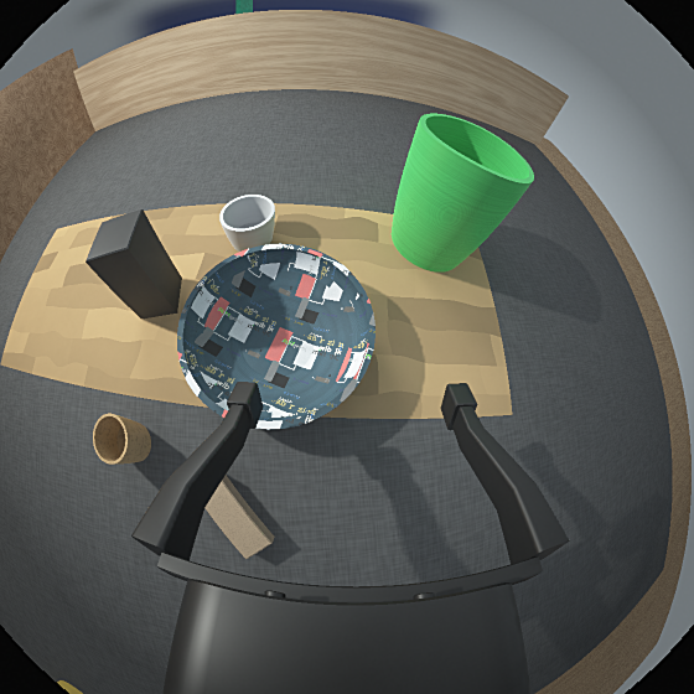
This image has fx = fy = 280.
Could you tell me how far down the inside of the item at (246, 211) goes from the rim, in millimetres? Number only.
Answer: 29
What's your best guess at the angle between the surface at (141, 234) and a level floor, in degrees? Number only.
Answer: 90
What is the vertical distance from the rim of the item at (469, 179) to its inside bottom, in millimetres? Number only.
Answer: 113
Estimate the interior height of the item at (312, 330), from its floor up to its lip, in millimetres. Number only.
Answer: 30
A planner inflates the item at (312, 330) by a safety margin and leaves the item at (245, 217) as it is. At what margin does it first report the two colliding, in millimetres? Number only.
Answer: 19
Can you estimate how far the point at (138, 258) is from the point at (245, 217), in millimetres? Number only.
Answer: 119
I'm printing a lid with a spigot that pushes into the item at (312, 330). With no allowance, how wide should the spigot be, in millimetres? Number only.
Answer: 120
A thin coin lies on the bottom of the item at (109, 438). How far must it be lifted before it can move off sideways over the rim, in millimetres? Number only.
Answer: 26
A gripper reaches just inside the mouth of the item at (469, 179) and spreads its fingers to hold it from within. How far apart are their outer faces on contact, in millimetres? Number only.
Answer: 84
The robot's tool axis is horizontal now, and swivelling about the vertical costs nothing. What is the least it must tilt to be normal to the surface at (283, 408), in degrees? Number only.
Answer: 51
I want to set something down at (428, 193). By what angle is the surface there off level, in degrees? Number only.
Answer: 88
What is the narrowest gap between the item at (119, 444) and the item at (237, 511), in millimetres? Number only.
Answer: 47
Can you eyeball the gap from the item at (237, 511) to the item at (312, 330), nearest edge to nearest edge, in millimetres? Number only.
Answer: 38
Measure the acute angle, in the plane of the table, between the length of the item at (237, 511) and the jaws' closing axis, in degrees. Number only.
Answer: 50
